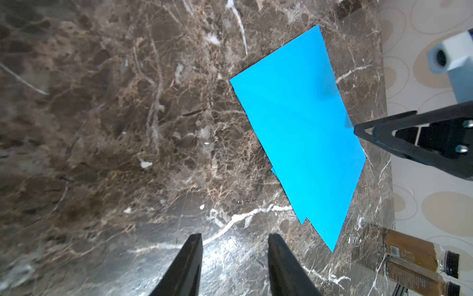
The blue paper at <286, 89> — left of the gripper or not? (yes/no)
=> No.
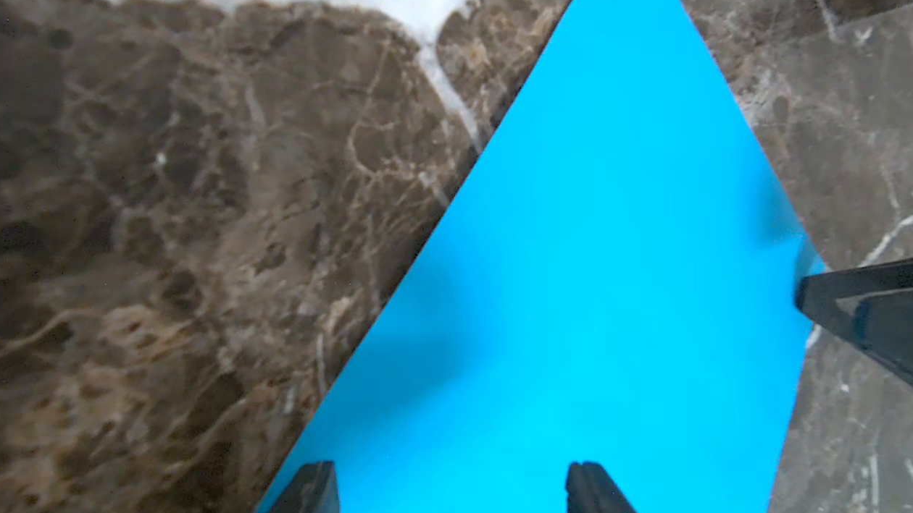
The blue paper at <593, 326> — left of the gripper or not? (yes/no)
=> No.
